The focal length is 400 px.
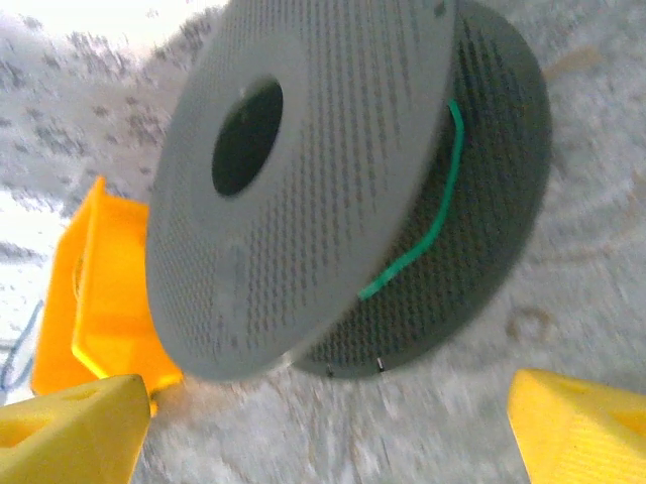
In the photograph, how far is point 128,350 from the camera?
0.265 meters

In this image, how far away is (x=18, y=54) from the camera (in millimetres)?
314

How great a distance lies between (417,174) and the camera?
91 mm

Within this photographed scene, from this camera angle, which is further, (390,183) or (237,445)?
(237,445)

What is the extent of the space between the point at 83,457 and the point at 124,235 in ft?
0.855

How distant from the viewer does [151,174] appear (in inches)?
17.81

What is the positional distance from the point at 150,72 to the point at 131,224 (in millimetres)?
140

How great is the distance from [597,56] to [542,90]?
0.71 inches

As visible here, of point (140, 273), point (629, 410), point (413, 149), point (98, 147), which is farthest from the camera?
point (98, 147)

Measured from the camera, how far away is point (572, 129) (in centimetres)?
13.3

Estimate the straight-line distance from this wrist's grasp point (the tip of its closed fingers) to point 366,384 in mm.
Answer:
85

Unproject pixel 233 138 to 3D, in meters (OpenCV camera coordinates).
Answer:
(-0.043, -0.050, 0.189)

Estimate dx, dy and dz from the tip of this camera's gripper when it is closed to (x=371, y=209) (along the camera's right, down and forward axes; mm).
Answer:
(11, -44, 6)

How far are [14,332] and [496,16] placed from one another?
912 millimetres

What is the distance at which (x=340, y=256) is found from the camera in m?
0.105

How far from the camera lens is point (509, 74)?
15.0 cm

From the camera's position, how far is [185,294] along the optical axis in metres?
0.171

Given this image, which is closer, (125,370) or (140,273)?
(125,370)

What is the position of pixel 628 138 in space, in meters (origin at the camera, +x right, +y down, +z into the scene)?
(0.094, -0.032, 0.120)

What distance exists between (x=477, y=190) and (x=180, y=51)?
0.971 ft

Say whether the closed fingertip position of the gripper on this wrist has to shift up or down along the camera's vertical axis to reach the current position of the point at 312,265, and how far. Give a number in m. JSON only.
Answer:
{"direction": "up", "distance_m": 0.029}

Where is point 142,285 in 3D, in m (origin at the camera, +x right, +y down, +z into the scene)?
(-0.137, 0.033, 0.297)

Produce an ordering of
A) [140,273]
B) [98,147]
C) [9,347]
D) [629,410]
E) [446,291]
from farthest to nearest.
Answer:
[9,347], [98,147], [140,273], [446,291], [629,410]

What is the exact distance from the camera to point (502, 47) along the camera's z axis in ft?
0.509

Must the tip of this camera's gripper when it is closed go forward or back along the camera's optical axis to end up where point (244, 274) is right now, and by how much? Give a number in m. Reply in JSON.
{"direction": "forward", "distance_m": 0.045}

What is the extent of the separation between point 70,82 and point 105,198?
12.3 cm

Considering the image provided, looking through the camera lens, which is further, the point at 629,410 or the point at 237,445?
the point at 237,445
